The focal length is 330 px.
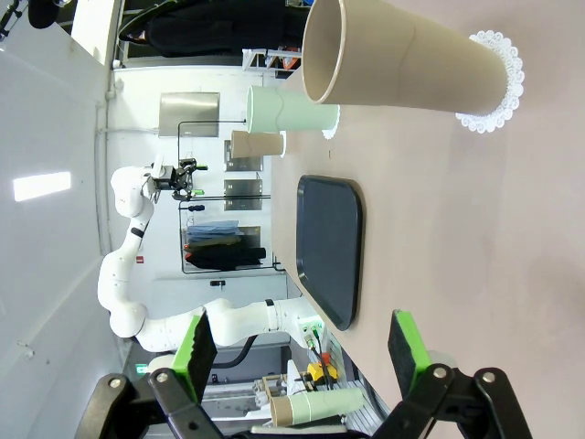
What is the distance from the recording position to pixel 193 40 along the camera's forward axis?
6.488 feet

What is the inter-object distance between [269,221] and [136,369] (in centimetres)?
286.8

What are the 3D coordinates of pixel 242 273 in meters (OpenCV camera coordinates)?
(-0.754, 0.628, 4.507)

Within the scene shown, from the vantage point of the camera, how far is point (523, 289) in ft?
0.723

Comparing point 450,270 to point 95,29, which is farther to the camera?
point 95,29

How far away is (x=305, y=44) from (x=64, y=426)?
3.400 m

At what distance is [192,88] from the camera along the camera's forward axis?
3898 mm

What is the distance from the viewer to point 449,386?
0.087m

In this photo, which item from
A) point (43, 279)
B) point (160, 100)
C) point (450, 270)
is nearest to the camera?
point (450, 270)

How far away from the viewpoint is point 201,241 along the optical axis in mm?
4247

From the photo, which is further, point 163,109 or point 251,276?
point 251,276

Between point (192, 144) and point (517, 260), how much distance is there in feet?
13.928

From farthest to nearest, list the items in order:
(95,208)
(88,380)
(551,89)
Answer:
(95,208)
(88,380)
(551,89)

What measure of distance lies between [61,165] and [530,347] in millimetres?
3431

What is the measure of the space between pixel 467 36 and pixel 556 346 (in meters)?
0.282

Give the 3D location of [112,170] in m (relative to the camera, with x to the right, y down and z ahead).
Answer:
(-2.370, -0.742, 3.773)

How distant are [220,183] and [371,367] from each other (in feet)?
13.078

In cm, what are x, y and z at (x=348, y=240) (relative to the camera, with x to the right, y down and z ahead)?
(8.6, 2.0, 55.1)

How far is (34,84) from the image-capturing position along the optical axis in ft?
6.016

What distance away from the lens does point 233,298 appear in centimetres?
451.7

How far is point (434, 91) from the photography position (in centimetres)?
20.9

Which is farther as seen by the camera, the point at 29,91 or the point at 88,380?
the point at 88,380

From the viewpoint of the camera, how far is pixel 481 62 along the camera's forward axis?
204 mm
